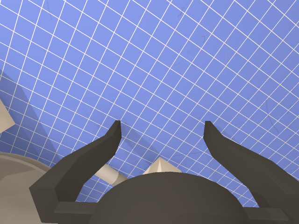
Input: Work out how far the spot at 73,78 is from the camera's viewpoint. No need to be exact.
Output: Close to 6 in.
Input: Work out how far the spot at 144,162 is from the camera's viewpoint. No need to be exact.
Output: Close to 7 in.
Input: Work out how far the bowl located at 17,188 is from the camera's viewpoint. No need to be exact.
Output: Close to 7 in.
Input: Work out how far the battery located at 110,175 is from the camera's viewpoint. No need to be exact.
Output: Close to 7 in.
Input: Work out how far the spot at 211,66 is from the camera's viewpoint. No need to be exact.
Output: Close to 6 in.
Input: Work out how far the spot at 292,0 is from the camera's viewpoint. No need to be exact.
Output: Close to 5 in.
